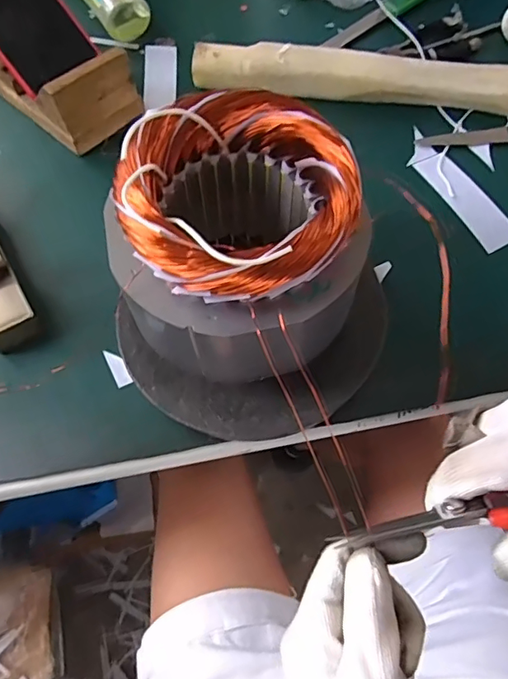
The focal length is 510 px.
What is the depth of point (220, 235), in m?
0.25
